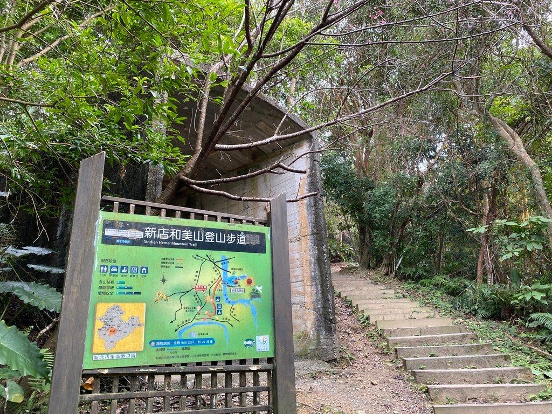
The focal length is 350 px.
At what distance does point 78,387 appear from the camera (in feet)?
6.41

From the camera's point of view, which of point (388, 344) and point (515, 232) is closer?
point (388, 344)

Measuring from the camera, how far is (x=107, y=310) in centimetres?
213

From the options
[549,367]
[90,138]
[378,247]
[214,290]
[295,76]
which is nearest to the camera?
[214,290]

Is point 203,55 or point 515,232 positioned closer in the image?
point 203,55

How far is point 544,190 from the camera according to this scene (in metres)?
6.55

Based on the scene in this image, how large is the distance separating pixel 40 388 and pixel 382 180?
1088cm

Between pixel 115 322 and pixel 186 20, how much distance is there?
261 cm

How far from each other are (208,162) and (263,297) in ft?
18.4

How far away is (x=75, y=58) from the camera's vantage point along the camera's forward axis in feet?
10.5

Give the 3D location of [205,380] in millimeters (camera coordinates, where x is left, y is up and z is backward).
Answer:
(768, -1879, -3848)

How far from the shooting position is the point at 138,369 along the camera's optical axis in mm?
2127

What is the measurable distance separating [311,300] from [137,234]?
3782 mm

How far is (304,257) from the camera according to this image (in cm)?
580

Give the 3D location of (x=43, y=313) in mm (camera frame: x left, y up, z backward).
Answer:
(3075, -1411, -4703)

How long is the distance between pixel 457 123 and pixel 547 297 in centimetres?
444

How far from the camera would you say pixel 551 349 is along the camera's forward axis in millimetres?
5254

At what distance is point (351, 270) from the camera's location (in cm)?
1255

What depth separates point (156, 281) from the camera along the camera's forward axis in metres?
2.31

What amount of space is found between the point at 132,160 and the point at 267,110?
233 centimetres

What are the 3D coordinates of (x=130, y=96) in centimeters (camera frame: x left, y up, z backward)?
(140, 106, -342)

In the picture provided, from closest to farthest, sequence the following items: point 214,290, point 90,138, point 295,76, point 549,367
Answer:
1. point 214,290
2. point 90,138
3. point 549,367
4. point 295,76
